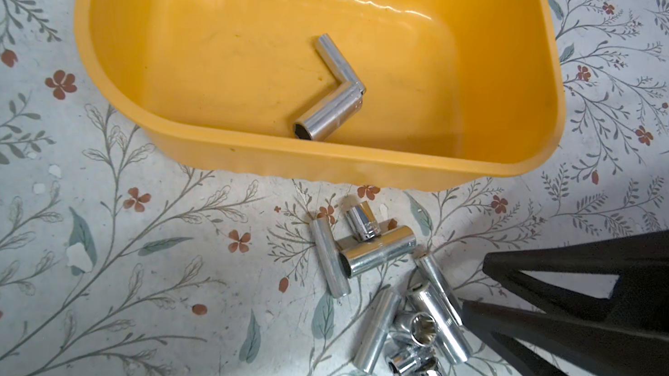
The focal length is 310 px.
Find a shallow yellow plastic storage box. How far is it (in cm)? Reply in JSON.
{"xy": [199, 30], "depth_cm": 19.9}
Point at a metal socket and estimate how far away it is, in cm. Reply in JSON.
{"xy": [369, 352], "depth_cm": 18.0}
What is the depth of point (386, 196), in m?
0.21
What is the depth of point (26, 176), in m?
0.17
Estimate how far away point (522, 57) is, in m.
0.20
